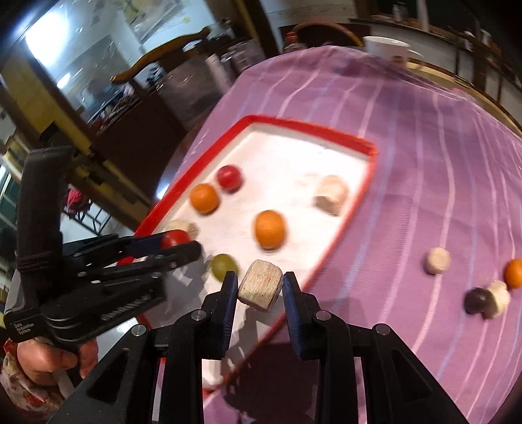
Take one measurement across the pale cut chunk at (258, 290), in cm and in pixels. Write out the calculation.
Actual span ≈ 2.8 cm
Edges: (250, 306), (272, 264)
Span in pixels = √((272 - 250)² + (306 - 264)²) = 47 px
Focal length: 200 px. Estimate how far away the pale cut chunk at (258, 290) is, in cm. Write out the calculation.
Distance from the camera = focal length · actual span / span in pixels = 200 · 2.8 / 47 = 11.9 cm
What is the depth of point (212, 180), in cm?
26.8
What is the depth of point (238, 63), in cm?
41.6
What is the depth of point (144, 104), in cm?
78.4
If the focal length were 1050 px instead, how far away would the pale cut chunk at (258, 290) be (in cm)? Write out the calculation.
Distance from the camera = focal length · actual span / span in pixels = 1050 · 2.8 / 47 = 62.6 cm
